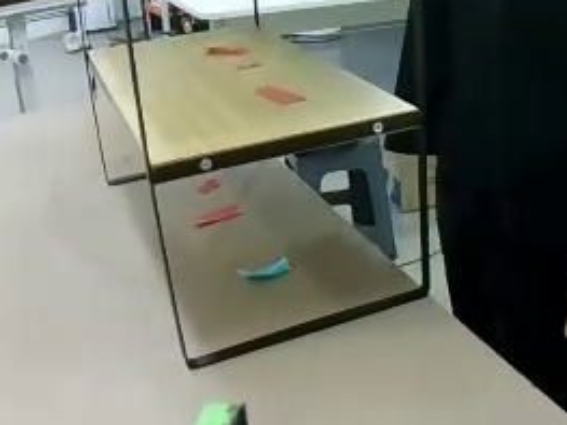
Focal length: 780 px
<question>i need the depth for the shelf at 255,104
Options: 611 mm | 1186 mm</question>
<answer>611 mm</answer>
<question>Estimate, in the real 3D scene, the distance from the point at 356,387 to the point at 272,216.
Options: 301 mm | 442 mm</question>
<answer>301 mm</answer>
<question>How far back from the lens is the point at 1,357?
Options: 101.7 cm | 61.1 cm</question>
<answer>61.1 cm</answer>
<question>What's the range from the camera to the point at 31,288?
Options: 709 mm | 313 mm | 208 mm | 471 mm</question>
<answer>709 mm</answer>
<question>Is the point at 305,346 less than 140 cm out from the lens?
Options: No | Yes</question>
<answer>Yes</answer>
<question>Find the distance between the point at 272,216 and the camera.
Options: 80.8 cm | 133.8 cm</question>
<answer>80.8 cm</answer>
